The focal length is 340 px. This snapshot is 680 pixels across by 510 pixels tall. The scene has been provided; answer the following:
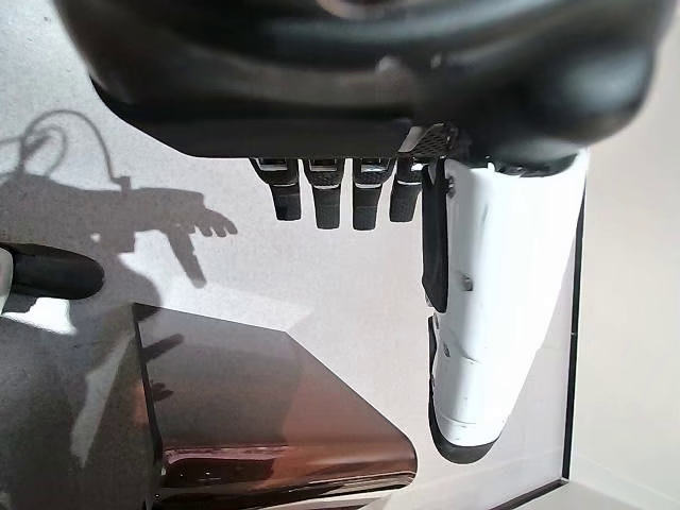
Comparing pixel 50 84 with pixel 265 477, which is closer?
pixel 265 477

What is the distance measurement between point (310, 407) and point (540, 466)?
1.405m

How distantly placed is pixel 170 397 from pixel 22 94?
0.481m

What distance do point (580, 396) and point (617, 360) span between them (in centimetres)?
21.9

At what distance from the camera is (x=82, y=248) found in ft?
1.641

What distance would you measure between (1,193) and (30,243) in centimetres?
7.2

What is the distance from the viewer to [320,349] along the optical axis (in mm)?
740

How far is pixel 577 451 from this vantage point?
142.8 centimetres

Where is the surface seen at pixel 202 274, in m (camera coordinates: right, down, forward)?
(-0.256, 0.042, 0.600)

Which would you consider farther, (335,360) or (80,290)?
(335,360)

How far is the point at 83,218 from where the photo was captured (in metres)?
0.503

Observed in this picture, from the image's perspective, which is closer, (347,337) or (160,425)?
(160,425)

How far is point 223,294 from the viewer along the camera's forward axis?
0.620 metres

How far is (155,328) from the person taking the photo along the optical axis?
1.485 ft

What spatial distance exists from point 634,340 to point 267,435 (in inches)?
60.96

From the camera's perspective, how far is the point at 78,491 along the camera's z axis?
18.59 inches

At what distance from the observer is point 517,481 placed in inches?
48.13

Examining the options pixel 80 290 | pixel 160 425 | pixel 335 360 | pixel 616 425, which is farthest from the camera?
pixel 616 425

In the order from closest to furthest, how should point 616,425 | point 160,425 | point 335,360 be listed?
point 160,425
point 335,360
point 616,425

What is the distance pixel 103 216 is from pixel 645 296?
167.9 centimetres

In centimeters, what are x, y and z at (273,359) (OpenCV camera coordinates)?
(-10.7, 15.4, 48.6)

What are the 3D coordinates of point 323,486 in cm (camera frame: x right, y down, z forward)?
(-2.1, 19.3, 28.3)

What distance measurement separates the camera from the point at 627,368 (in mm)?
1315
